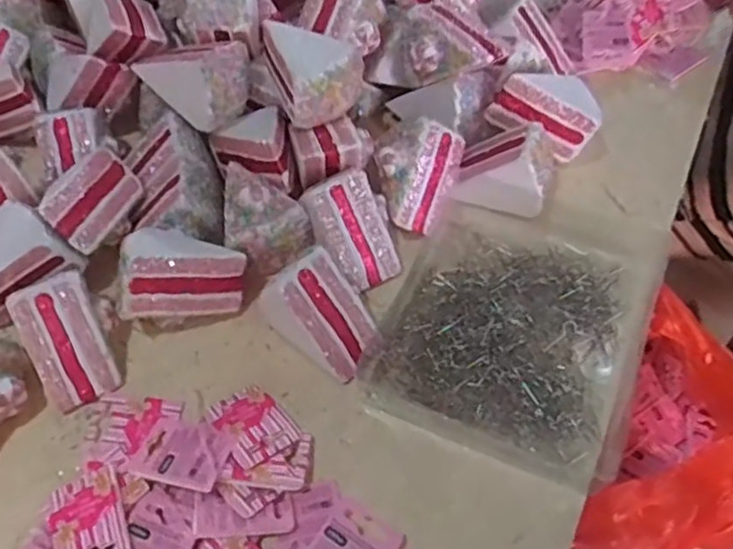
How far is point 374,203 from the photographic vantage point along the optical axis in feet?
1.817

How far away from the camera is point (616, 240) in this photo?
608 mm

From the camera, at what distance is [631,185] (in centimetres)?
66.0

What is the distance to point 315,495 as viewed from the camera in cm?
46.4

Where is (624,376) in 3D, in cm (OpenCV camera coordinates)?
(18.9, 7.5, 52.3)

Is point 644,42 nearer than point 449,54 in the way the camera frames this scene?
No

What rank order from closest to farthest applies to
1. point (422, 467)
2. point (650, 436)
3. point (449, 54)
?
point (422, 467)
point (449, 54)
point (650, 436)

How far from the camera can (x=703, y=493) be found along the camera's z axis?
527 mm

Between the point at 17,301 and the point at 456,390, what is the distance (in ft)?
1.041

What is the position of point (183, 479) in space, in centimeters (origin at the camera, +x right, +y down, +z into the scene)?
(-11.7, 13.1, 43.7)

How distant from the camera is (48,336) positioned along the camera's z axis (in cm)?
47.9

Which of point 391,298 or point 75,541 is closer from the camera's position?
point 75,541

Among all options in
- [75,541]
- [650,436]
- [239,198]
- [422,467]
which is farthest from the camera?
[650,436]

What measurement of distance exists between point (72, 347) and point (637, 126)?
1.965ft

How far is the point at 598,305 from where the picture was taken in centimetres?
56.0

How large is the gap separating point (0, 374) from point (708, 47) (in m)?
0.837

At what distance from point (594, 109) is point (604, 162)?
0.064 metres

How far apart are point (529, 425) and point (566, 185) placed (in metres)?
0.253

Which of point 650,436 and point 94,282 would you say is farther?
point 650,436

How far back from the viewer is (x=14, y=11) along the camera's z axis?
710mm

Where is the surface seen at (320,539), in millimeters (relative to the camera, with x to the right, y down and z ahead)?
(-29, 166, 436)

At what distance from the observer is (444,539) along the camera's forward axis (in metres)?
0.452

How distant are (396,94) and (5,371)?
41.8cm
